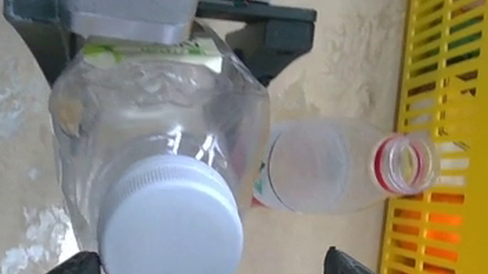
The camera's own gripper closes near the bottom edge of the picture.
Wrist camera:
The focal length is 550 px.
Input: How much further along its pointing direction must the tool tip go to reach the level of the large bottle at (x=163, y=126)? Reply in plain English.
Output: I'd say 2 in.
Input: Would lining up on the large bottle at (x=163, y=126) mean heading right?
Output: nope
Input: Does the direction the gripper faces take it within 1 in of the white cap?
Output: yep
